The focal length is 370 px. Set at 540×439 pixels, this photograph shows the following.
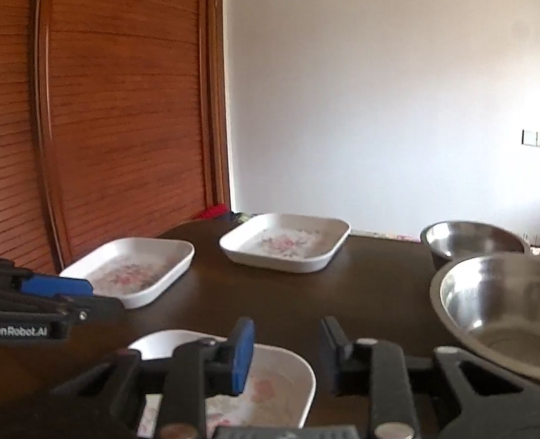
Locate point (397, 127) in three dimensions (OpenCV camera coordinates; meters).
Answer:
(0.710, -0.525, 1.952)

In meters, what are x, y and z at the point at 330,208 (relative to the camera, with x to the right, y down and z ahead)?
(0.378, -0.071, 2.284)

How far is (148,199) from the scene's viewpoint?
1142mm

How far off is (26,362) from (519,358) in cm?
41.9

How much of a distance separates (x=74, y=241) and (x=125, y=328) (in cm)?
68.3

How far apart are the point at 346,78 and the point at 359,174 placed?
57.6cm

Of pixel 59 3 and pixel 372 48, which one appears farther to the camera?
pixel 372 48

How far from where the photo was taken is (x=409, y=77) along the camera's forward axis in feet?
6.01

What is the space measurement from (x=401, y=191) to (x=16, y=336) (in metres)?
2.11

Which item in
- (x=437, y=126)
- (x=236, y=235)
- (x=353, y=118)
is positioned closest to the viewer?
(x=236, y=235)

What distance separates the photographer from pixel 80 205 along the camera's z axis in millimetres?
894

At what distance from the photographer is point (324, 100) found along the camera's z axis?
82.78 inches

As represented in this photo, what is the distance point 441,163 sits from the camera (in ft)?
6.18

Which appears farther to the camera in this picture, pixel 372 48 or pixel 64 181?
pixel 372 48

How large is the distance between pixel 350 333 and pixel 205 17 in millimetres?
1332

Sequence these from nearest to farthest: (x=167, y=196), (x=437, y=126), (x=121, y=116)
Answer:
(x=121, y=116), (x=167, y=196), (x=437, y=126)

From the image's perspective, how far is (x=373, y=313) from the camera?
320 mm

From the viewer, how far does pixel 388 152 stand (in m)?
2.01

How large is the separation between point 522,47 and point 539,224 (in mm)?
997

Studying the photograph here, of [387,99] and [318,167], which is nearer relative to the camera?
[387,99]

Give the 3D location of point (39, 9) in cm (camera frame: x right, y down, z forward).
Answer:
(-57.0, -52.6, 66.3)

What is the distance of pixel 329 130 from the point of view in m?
2.15

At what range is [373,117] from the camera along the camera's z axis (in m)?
2.00
